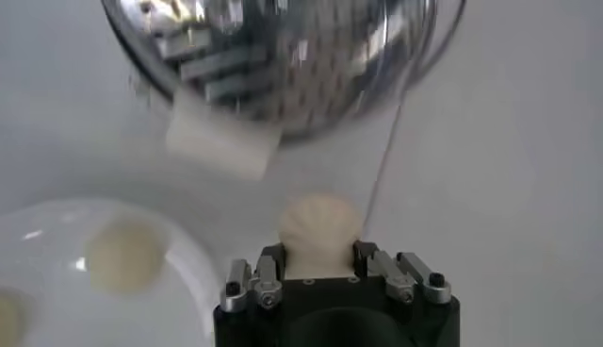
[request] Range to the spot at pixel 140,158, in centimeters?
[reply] 40.2 centimeters
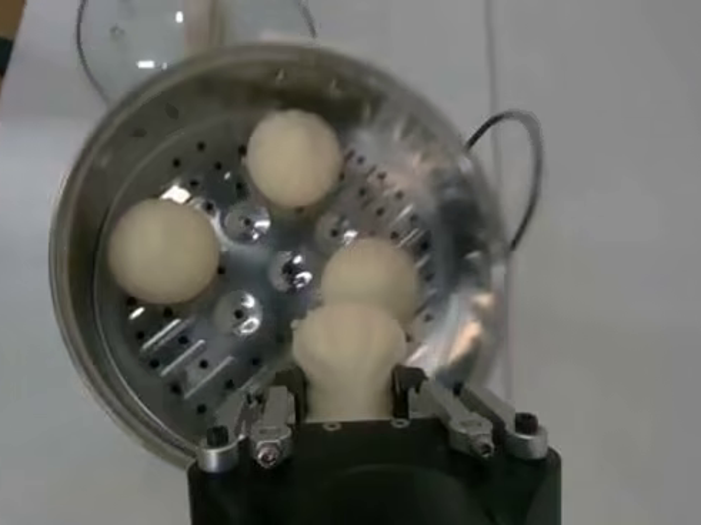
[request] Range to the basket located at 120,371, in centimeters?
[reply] 29.9 centimeters
